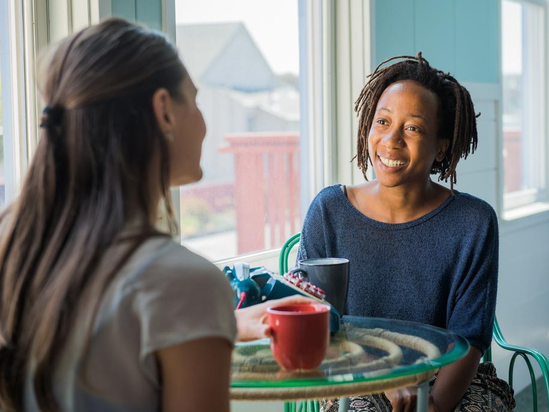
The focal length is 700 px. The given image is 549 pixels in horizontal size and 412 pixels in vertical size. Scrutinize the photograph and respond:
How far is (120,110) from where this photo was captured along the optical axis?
74 centimetres

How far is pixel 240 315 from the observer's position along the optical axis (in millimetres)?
1157

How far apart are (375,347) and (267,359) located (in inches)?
7.7

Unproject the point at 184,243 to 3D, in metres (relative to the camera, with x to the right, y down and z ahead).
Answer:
(-0.25, 0.10, 1.98)

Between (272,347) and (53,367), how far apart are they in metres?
0.39

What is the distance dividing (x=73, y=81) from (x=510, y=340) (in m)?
2.76

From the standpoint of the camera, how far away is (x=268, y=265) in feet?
7.39

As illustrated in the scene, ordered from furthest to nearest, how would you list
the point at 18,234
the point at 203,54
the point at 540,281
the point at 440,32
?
the point at 540,281, the point at 440,32, the point at 203,54, the point at 18,234

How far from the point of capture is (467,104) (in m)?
1.66

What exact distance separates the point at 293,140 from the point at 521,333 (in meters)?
1.57

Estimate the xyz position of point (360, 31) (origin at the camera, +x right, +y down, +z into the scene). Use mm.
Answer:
(281, -569, 2284)

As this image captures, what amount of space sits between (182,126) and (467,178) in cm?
218

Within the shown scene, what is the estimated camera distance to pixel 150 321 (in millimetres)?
698

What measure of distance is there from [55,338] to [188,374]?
0.14m

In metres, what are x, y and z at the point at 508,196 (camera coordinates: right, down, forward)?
(1.18, -0.05, 3.54)

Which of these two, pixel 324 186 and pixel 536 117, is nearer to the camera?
pixel 324 186

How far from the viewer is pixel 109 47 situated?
2.47ft

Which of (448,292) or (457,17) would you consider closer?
(448,292)

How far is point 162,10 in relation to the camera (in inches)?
67.9

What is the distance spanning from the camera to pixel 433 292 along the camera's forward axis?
155 centimetres

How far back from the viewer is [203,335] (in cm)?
71

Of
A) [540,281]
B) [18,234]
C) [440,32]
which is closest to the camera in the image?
[18,234]

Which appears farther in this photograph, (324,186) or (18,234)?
(324,186)
